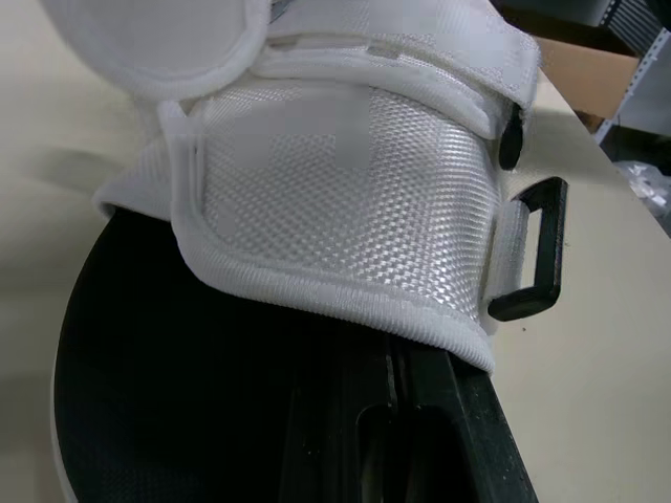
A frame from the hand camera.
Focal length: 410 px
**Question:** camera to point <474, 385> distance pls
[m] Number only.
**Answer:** 0.062

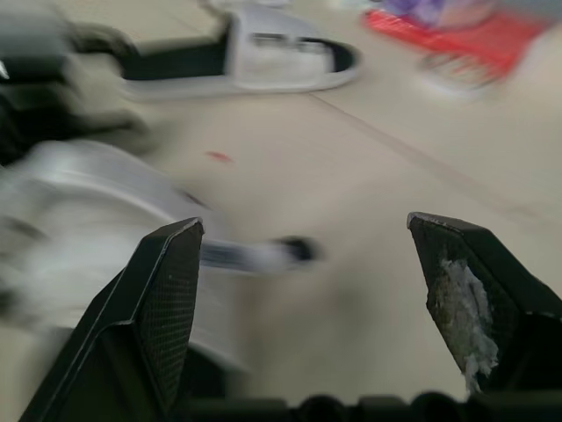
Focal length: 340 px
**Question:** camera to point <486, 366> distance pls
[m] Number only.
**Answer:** 0.066

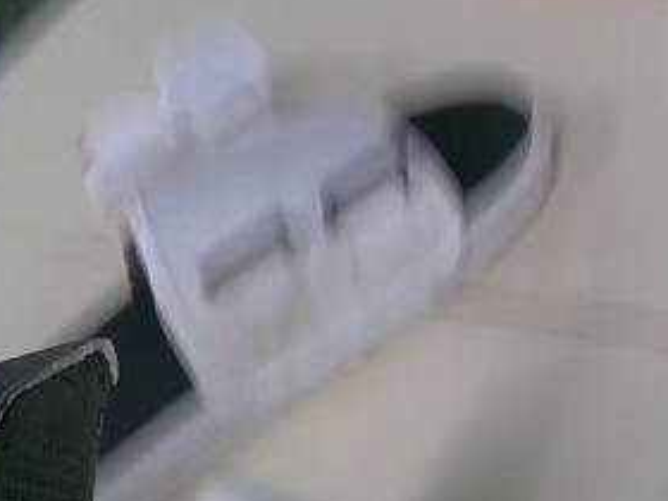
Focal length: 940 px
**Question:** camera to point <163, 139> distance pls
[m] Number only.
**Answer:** 0.436

